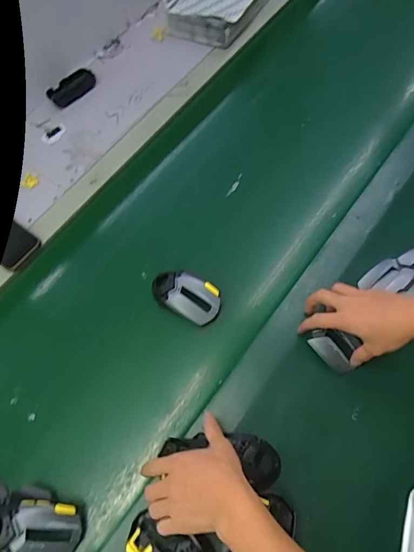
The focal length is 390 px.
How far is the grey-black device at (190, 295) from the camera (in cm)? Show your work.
Opposite edges: (155, 276), (219, 312)
Actual size ~ 11.3 cm
Size in the image = sqrt((219 - 155)**2 + (312 - 276)**2) = 73 px
Depth = focal length * actual size / size in the image = 390 * 11.3 / 73 = 60.4 cm
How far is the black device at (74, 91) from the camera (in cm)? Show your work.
Opposite edges: (52, 102), (93, 73)
Actual size ~ 10.8 cm
Size in the image = sqrt((93 - 52)**2 + (102 - 73)**2) = 50 px
Depth = focal length * actual size / size in the image = 390 * 10.8 / 50 = 84.2 cm
